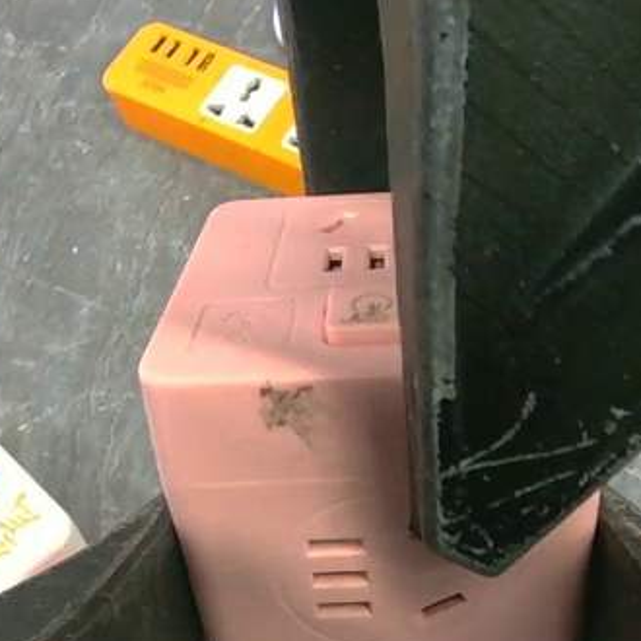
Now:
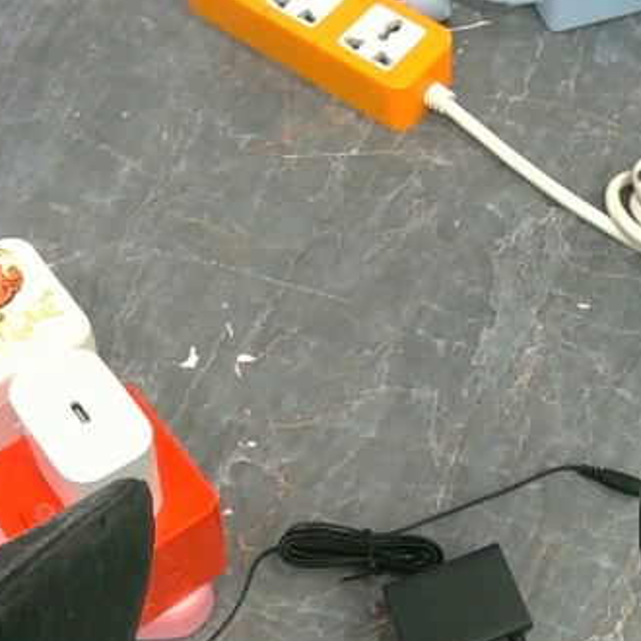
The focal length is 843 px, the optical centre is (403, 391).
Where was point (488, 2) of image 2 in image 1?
hidden
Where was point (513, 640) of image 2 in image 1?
out of view
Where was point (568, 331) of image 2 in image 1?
hidden
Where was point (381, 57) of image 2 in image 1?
hidden
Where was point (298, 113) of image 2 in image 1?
hidden
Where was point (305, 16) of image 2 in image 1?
[244, 121]
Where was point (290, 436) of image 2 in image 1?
hidden
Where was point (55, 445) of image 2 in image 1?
out of view
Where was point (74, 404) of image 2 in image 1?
out of view
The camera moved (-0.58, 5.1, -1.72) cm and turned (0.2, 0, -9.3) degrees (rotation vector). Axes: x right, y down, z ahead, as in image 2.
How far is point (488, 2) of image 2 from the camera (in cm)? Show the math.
In image 1: hidden, so can't triangulate
Depth ≈ 47.5 cm
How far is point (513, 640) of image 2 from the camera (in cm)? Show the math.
In image 1: out of view, so can't triangulate
Depth ≈ 31.7 cm
